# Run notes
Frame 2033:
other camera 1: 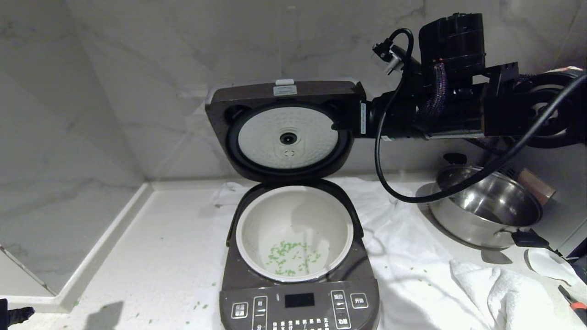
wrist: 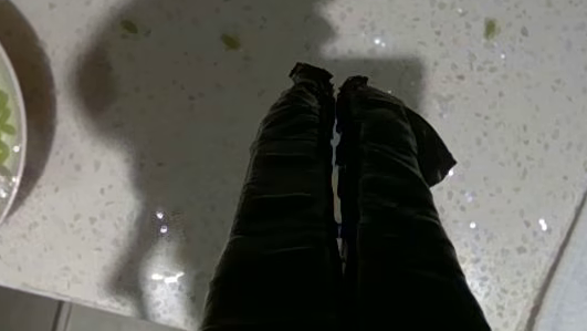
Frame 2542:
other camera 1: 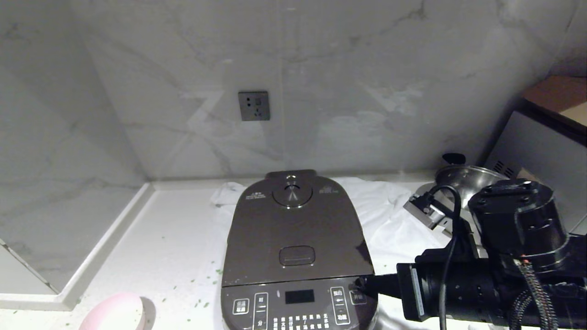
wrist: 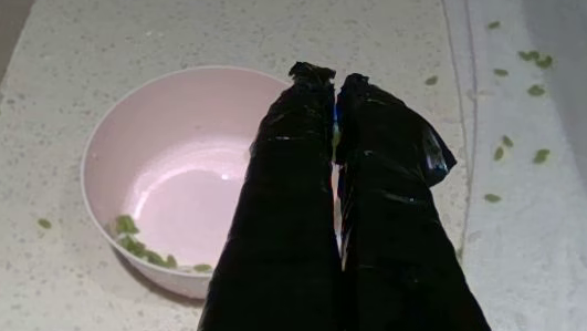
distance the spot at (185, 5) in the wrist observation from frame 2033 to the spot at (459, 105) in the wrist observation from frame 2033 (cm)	13
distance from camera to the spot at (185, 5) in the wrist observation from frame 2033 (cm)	32
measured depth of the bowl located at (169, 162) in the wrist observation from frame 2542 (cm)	38
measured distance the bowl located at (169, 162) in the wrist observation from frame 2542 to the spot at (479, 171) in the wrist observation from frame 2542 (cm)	17
